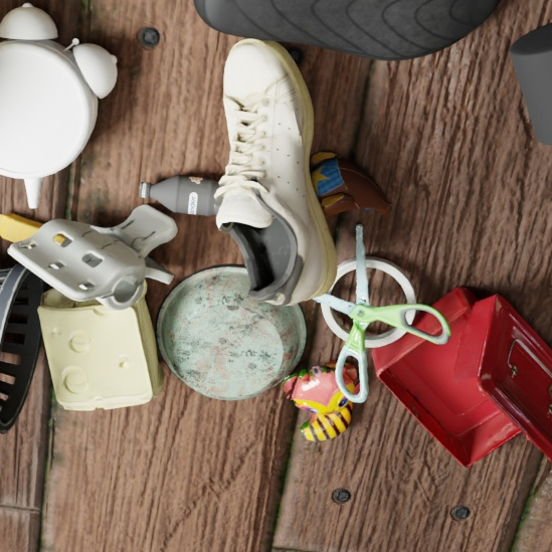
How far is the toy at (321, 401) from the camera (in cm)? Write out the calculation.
Opposite edges: (324, 363), (323, 440)
Physical size across the line of sight: about 8.0 cm
Apparent size = sqrt((324 - 323)^2 + (440 - 363)^2) = 77 px
Focal length: about 920 px
Distance from the camera = focal length * physical size / apparent size = 920 * 8.0 / 77 = 95.6 cm
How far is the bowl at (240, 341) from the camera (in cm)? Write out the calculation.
Opposite edges: (156, 332), (306, 332)
Physical size across the line of sight: about 15.3 cm
Apparent size = 306 - 156 = 150 px
Distance from the camera = focal length * physical size / apparent size = 920 * 15.3 / 150 = 93.8 cm
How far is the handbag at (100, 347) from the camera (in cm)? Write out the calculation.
Opposite edges: (57, 290), (78, 411)
Physical size across the line of sight: about 12.3 cm
Apparent size = sqrt((78 - 57)^2 + (411 - 290)^2) = 123 px
Distance from the camera = focal length * physical size / apparent size = 920 * 12.3 / 123 = 92.0 cm
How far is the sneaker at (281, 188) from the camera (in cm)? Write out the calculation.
Opposite edges: (244, 38), (286, 305)
Physical size across the line of sight: about 23.7 cm
Apparent size = sqrt((286 - 244)^2 + (305 - 38)^2) = 270 px
Distance from the camera = focal length * physical size / apparent size = 920 * 23.7 / 270 = 80.8 cm
